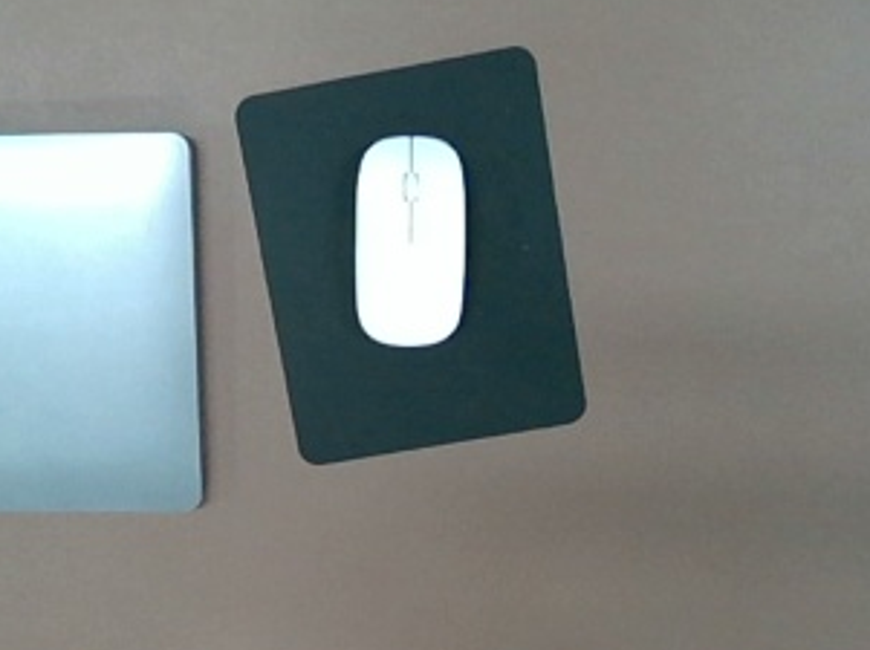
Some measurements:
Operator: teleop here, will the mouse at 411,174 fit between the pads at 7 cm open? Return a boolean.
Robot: true
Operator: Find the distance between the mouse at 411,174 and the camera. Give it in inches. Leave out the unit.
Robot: 22.9
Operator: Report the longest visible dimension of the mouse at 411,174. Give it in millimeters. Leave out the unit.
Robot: 111
